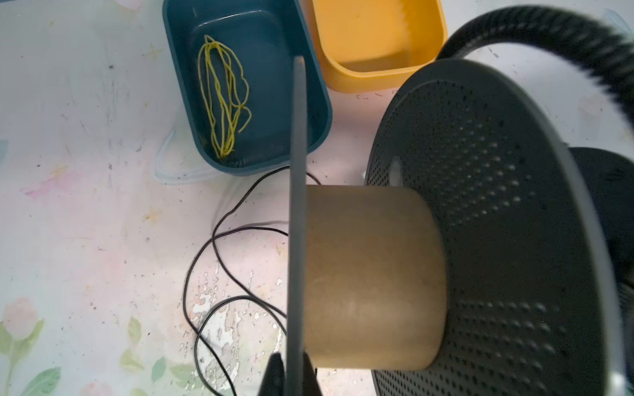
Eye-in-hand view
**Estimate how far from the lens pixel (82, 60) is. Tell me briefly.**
It's about 14.3 inches away.

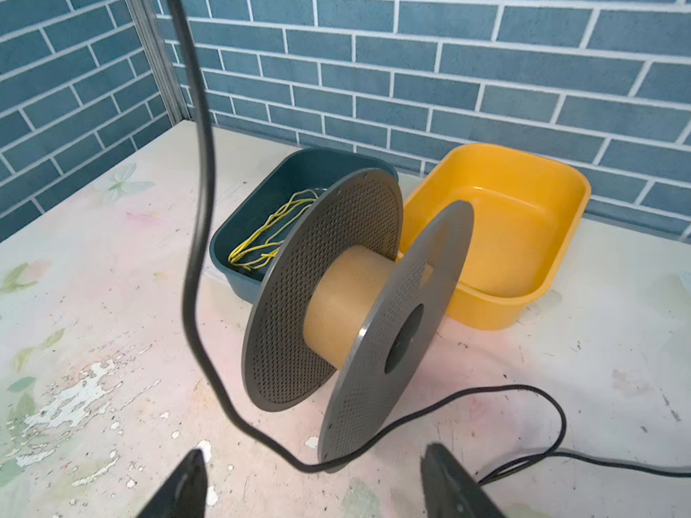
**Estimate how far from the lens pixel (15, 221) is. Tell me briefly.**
It's about 21.8 inches away.

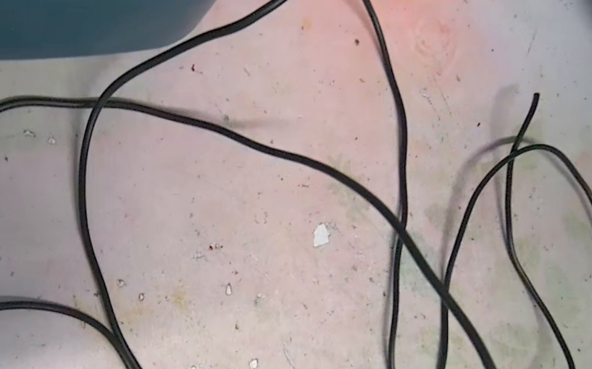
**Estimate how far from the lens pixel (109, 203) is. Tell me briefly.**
It's about 8.2 inches away.

